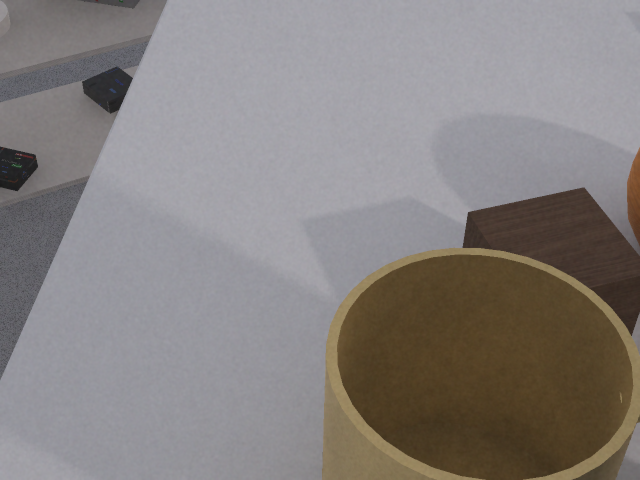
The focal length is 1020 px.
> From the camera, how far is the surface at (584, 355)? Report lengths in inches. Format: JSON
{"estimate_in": 11.8}
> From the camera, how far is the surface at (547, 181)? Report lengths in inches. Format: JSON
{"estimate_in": 18.2}
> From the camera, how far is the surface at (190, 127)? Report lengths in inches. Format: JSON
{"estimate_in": 19.2}
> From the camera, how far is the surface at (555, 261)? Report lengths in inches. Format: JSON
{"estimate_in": 14.0}
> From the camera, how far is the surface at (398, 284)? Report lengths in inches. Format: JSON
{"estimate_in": 11.9}
